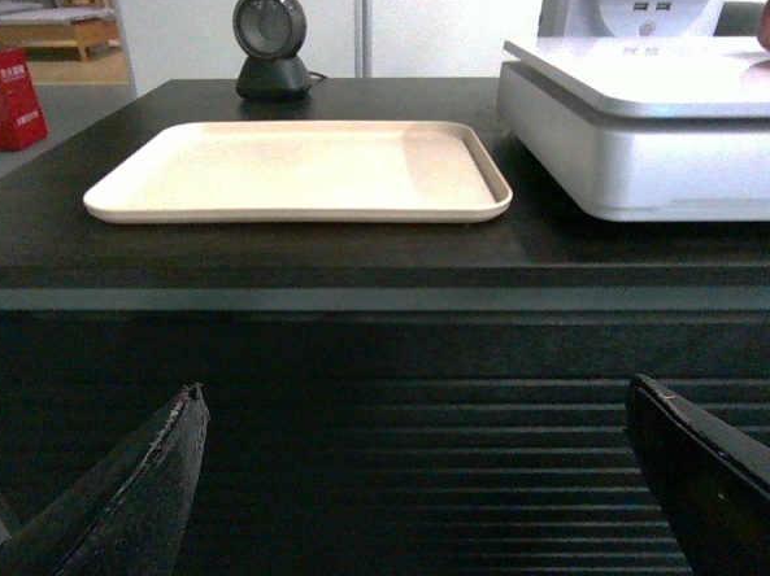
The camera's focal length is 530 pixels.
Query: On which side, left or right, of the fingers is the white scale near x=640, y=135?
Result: Right
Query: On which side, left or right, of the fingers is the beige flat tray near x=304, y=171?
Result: Left
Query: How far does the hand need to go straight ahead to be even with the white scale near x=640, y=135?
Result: 22.1 cm
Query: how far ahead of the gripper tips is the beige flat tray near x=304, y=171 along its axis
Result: 36.1 cm
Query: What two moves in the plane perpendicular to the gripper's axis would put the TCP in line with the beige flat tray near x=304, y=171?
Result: 6.1 cm to the left and 8.3 cm down
